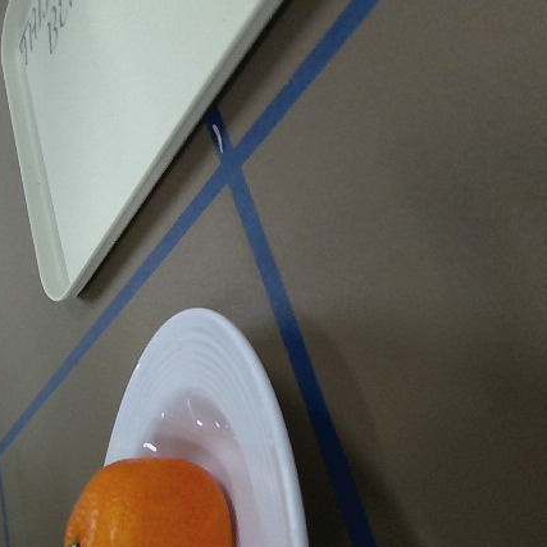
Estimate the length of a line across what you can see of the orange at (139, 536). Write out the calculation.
Real span ~ 5.5 cm
Edge pixels: (65, 536), (233, 536)
Span in the image = 233 - 65 = 168 px
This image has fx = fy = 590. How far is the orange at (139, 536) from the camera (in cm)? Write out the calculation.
Depth = focal length * real span / span in the image = 590 * 5.5 / 168 = 19.3 cm
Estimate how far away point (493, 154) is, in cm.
16.0
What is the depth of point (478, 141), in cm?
16.3
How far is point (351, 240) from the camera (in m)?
0.199
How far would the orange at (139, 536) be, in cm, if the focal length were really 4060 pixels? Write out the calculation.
Depth = focal length * real span / span in the image = 4060 * 5.5 / 168 = 132.9 cm
